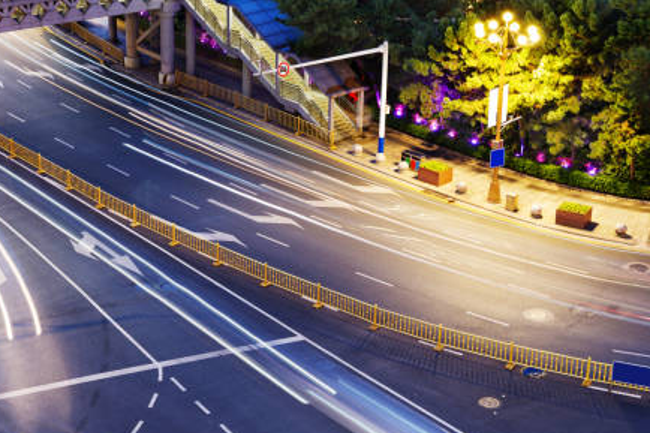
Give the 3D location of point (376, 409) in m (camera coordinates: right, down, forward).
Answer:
(1.95, 7.31, 40.57)

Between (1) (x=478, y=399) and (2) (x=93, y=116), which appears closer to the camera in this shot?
(1) (x=478, y=399)

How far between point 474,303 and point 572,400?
28.3 feet

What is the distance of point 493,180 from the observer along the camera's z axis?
202 ft

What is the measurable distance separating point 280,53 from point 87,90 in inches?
589

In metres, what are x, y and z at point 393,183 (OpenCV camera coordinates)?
(4.08, -1.97, 64.41)

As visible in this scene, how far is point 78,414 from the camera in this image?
39851 millimetres

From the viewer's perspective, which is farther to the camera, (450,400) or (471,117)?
(471,117)

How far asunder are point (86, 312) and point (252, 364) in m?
8.91

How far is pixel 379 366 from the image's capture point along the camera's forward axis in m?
43.7

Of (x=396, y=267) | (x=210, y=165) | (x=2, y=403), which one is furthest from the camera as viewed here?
(x=210, y=165)

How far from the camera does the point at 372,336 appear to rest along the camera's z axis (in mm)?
46027

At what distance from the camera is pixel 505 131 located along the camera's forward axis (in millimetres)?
67584

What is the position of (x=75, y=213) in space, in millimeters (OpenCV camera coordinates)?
(-13695, -165, 58322)

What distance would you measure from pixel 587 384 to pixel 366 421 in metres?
9.36

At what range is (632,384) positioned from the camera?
40.9 metres

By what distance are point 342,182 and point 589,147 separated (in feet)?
50.0

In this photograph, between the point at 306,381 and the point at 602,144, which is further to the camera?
the point at 602,144

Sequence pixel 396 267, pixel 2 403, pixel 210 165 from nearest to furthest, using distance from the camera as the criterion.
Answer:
pixel 2 403
pixel 396 267
pixel 210 165

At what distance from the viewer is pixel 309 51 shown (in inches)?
2921

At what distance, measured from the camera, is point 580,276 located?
52386mm

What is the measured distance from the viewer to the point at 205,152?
6753 cm

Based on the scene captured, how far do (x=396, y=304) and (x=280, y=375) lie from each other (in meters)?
7.99
